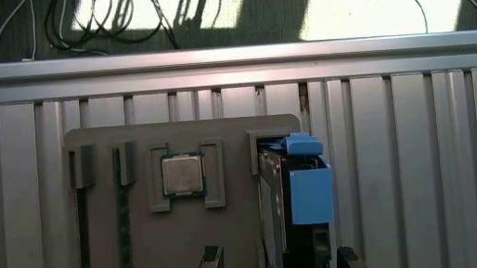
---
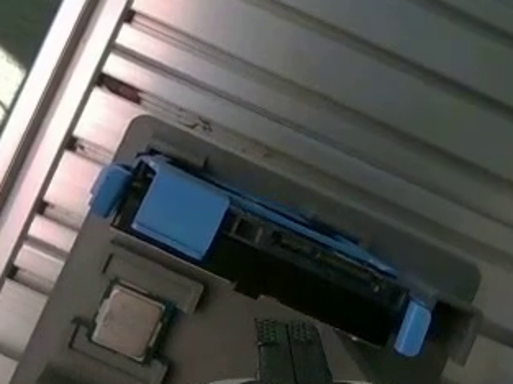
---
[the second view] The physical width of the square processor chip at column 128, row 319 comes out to 34 mm.
